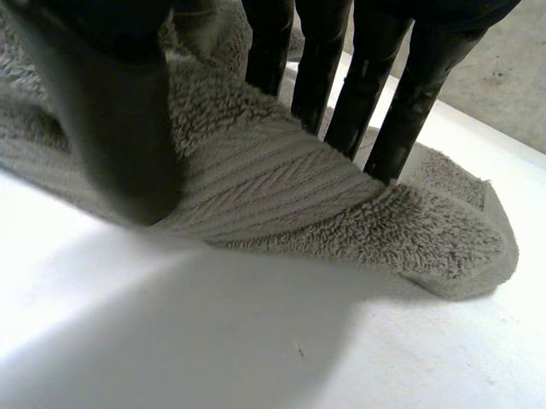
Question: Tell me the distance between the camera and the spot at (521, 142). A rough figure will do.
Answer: about 570 millimeters

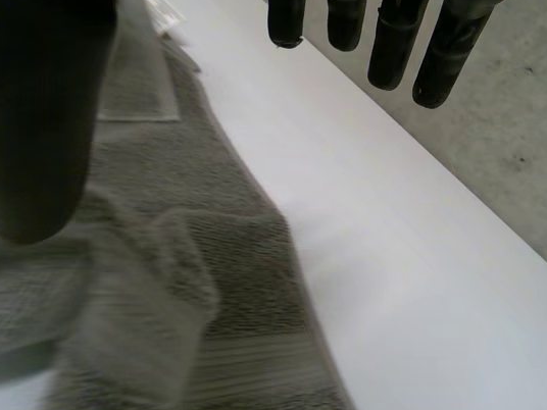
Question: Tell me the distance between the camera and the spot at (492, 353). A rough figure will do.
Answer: about 362 millimeters

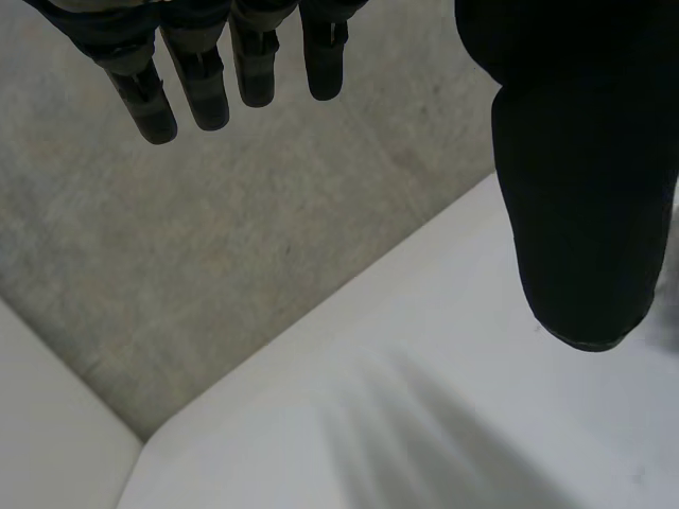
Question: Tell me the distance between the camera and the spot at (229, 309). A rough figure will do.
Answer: about 647 millimeters

